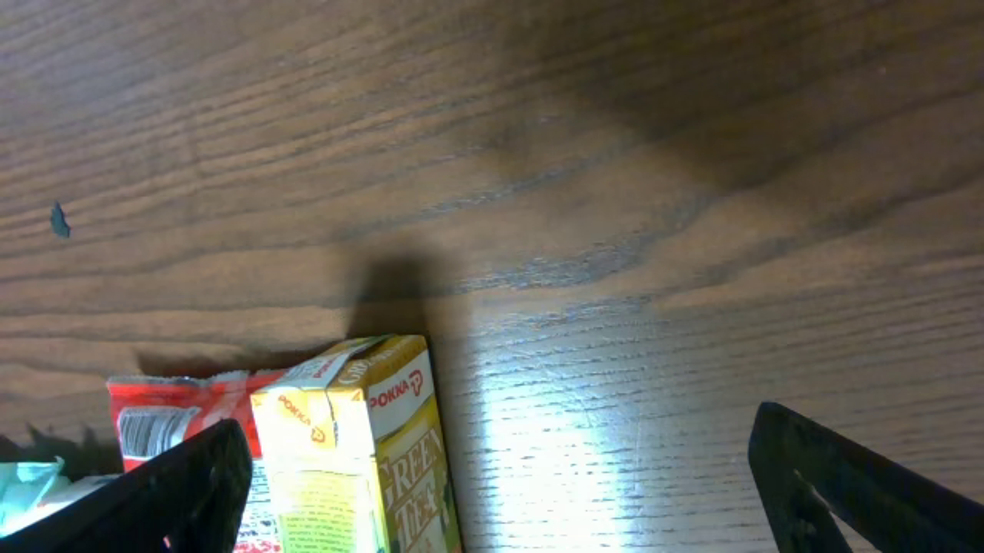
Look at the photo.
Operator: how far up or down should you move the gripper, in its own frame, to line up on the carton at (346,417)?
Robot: down by 0.025 m
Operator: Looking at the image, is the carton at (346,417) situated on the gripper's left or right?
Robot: left
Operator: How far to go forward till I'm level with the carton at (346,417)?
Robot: 0.040 m
